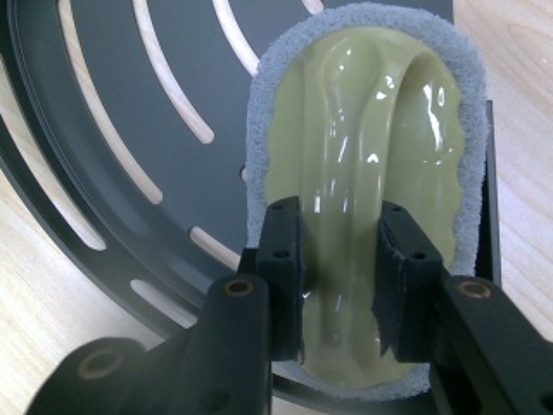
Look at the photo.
What's the 3D distance pixel x=223, y=230 to pixel x=484, y=253? Give it in millimeters. Digits only.
Answer:
118
How much distance lies between pixel x=529, y=99 and pixel x=218, y=54, point to point? Give it in millimeters. Digits only.
Answer:
149
Please verify whether the lens is less than 70 mm from pixel x=436, y=229.
Answer:
No.
For this image, determine the depth of pixel x=218, y=54. Give it in millimeters. Digits only.
Answer:
187
